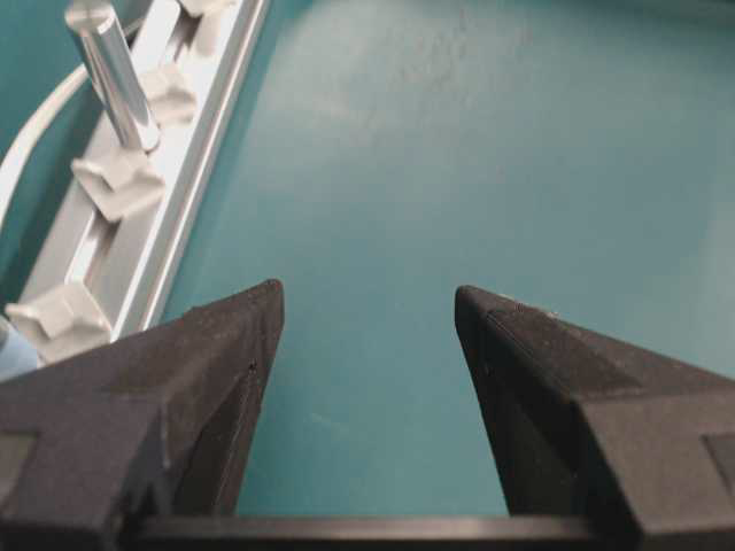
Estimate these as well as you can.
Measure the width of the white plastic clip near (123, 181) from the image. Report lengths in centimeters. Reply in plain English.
roughly 1.9 centimetres
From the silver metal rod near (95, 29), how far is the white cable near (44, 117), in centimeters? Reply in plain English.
Estimated: 9.6 centimetres.
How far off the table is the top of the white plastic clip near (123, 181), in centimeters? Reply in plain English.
Its top is 3.9 centimetres up.
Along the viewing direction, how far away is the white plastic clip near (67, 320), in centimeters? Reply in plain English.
Looks like 18.8 centimetres.
